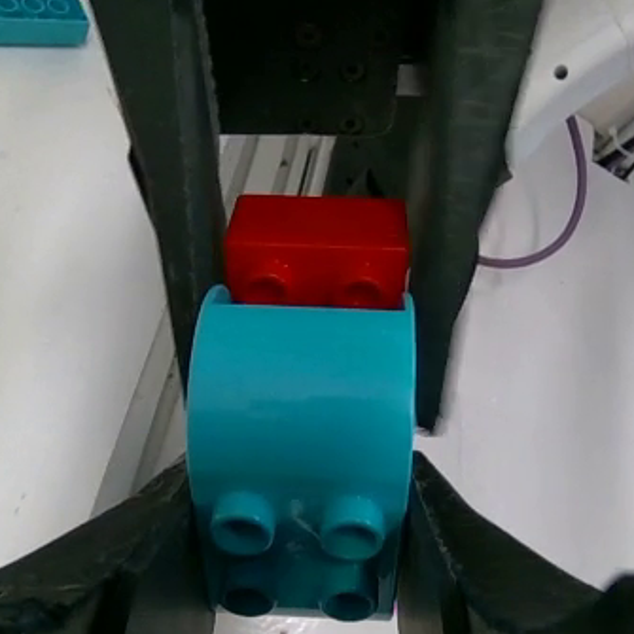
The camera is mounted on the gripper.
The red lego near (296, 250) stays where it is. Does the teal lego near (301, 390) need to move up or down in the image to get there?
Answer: Up
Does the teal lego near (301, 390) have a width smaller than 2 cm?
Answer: No
